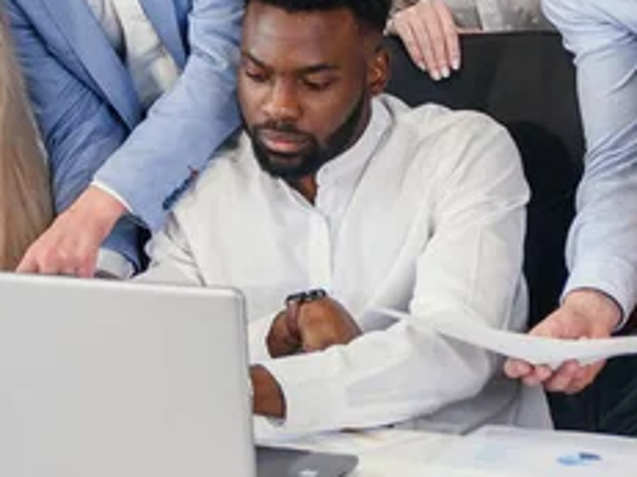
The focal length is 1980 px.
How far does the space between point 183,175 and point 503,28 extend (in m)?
0.60

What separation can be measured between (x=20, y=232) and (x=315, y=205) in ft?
1.26

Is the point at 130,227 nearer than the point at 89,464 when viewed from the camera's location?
No

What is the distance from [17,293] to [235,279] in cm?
79

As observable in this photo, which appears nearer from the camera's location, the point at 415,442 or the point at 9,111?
the point at 415,442

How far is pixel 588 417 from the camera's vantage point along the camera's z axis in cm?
266

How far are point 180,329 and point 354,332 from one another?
0.61 m

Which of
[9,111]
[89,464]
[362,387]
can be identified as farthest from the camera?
[9,111]

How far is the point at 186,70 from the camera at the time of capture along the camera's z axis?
102 inches

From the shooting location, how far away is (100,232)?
2.41m

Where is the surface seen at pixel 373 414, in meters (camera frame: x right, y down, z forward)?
(0.06, 0.18, 2.09)

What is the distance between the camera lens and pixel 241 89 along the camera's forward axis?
2.45 meters

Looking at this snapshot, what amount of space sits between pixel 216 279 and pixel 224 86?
0.25 m

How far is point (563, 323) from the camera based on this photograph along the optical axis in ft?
7.34

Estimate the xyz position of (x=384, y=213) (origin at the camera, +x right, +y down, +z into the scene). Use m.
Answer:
(0.08, -0.03, 2.44)

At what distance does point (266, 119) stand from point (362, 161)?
0.44ft

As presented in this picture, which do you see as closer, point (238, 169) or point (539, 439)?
point (539, 439)

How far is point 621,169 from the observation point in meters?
2.41

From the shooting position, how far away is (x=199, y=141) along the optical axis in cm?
250

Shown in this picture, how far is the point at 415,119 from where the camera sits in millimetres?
2493

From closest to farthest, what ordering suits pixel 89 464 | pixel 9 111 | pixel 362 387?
pixel 89 464 < pixel 362 387 < pixel 9 111

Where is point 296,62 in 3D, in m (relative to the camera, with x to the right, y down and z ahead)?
(-0.03, -0.21, 2.38)

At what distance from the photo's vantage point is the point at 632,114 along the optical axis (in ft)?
7.94
